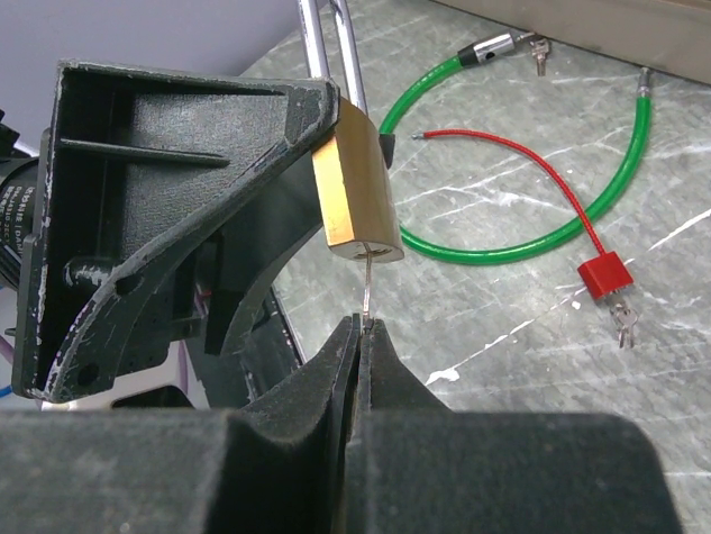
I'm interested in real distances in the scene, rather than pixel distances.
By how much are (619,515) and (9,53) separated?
2.487 feet

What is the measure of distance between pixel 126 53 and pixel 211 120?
613 millimetres

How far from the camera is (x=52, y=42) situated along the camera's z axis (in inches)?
23.77

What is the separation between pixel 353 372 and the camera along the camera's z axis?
0.101m

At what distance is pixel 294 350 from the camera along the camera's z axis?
527 millimetres

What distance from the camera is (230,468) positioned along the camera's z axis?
0.113 feet

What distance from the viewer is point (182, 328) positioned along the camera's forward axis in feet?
0.705

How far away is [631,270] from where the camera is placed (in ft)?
1.317

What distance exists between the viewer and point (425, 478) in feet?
0.100

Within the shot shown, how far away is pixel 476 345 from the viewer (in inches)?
17.42

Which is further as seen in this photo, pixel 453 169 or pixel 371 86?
pixel 371 86

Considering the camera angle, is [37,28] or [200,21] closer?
[37,28]

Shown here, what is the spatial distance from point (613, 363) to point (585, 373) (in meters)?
0.024

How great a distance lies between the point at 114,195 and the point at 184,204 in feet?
0.087

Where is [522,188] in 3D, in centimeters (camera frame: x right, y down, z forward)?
(16.3, -7.6, 46.5)

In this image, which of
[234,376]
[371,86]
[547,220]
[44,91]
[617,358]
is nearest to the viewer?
[617,358]

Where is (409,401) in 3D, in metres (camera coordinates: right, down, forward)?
(0.009, 0.023, 0.082)

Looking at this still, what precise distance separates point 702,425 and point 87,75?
0.433 metres

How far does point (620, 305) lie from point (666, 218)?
0.086 m

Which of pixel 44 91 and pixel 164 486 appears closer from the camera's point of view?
pixel 164 486

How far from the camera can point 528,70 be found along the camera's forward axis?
496 mm

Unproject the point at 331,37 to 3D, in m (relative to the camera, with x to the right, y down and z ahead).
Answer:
(-0.030, -0.299, 0.636)

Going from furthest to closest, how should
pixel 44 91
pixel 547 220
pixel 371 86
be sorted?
pixel 44 91, pixel 371 86, pixel 547 220
